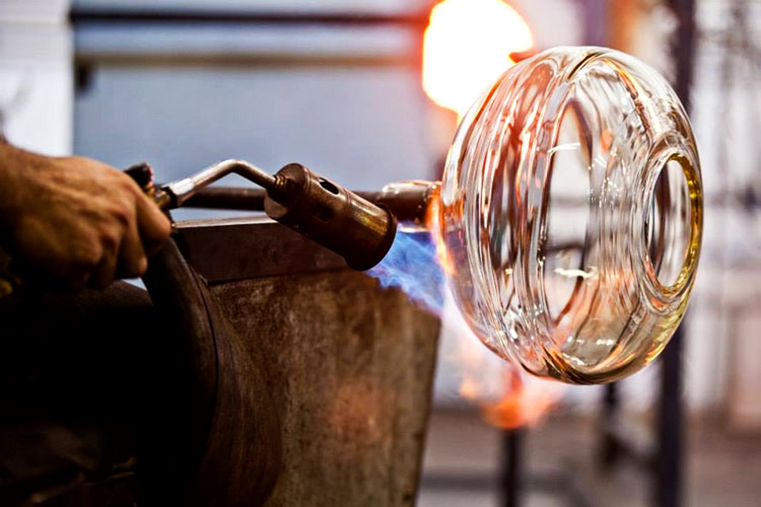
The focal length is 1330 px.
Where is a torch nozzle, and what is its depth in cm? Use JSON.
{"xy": [302, 209], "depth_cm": 94.7}
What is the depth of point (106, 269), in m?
0.85
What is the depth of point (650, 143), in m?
1.02
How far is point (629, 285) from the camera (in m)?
1.00
